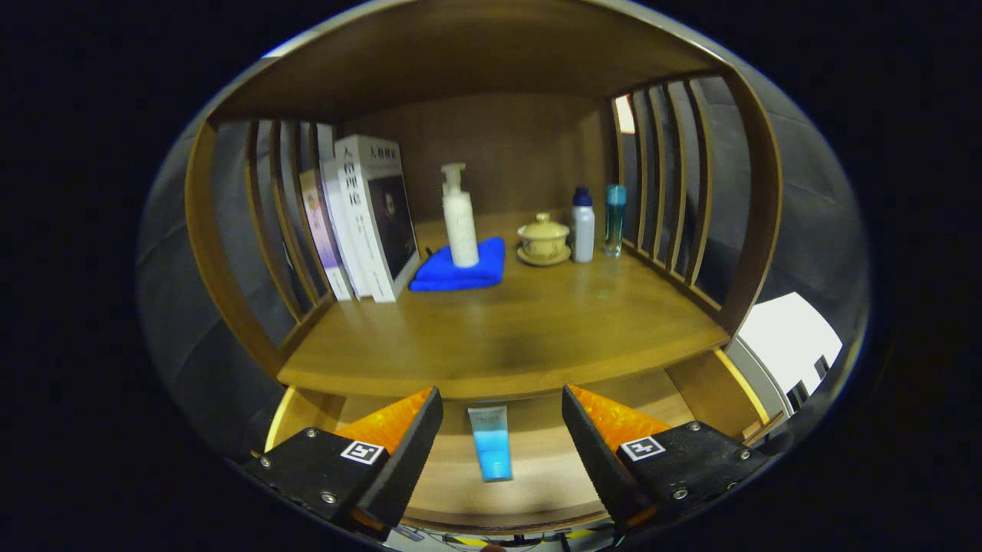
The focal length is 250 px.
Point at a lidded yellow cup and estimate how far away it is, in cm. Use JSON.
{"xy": [543, 239], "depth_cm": 37.1}
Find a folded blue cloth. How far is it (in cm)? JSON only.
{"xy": [462, 279], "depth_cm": 36.1}
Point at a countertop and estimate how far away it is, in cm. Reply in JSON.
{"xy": [506, 337], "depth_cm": 25.5}
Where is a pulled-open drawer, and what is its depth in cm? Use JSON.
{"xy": [537, 468], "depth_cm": 20.1}
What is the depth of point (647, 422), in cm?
8.3
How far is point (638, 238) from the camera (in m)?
0.393
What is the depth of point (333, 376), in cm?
20.9
